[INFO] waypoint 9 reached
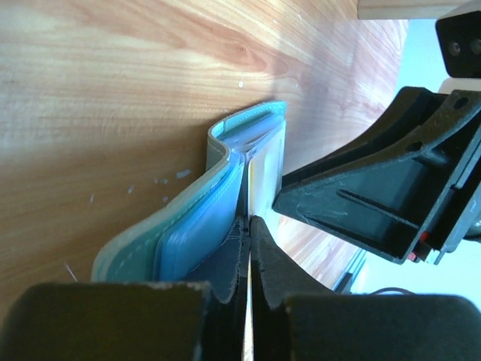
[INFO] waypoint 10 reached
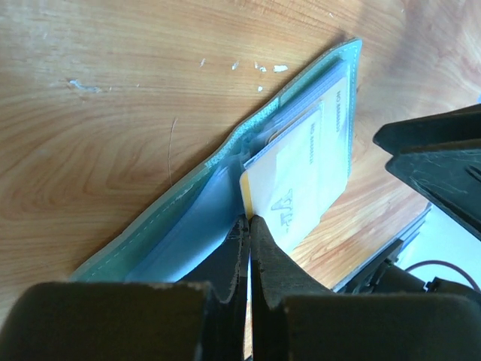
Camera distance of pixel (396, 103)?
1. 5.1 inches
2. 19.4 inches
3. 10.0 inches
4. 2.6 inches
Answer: 3
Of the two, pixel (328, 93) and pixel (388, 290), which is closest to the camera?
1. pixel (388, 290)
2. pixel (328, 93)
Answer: 2
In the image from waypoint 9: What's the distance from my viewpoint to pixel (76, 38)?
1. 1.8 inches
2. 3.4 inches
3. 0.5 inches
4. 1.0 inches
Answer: 2
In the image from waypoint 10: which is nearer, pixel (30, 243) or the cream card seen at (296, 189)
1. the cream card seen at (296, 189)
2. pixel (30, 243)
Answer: 2
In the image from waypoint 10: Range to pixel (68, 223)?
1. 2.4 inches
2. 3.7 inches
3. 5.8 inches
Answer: 2
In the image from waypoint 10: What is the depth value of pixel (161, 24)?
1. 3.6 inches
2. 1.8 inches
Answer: 1
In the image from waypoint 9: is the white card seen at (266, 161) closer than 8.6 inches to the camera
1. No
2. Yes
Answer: 2
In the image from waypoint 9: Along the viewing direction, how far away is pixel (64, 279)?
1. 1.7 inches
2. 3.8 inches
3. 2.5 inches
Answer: 2
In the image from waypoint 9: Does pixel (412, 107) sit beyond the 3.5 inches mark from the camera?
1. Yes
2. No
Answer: 1
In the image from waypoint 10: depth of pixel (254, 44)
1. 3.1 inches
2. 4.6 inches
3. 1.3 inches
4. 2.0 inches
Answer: 2
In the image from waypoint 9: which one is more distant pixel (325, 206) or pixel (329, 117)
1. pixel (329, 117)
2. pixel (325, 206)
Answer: 1
